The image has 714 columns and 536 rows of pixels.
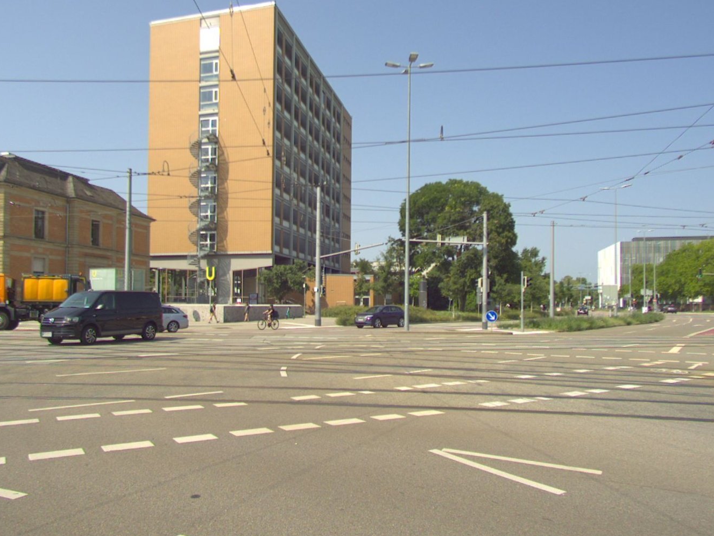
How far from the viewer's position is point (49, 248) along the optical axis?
45.8 metres

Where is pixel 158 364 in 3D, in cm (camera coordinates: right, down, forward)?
(-499, 236, 1310)

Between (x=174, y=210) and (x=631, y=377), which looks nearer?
(x=631, y=377)

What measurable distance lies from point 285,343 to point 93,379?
1118 cm

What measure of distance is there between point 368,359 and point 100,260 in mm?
43947

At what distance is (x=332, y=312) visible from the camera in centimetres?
6085

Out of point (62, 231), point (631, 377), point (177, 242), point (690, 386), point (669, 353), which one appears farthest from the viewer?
point (177, 242)

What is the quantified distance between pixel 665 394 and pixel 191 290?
60.6 meters

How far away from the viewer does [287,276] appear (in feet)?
213

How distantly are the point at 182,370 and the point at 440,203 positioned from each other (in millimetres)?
70040

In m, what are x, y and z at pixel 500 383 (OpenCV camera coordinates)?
(2.85, 2.25, 10.98)

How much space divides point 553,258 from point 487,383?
2967 cm

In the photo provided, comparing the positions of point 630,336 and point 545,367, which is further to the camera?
point 630,336

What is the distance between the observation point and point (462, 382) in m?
11.0

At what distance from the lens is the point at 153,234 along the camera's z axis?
69488 mm

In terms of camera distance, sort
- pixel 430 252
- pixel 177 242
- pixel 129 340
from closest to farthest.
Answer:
1. pixel 129 340
2. pixel 177 242
3. pixel 430 252

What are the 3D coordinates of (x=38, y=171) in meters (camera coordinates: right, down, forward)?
(-29.89, -8.84, 48.42)

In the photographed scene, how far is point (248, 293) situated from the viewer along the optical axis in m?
70.7

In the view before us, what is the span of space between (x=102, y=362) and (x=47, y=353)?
12.8ft

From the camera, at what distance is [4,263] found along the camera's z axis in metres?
41.1

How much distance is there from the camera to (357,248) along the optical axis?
40974mm

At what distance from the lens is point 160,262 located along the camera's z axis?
69463 mm

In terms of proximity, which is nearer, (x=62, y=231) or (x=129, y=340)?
(x=129, y=340)
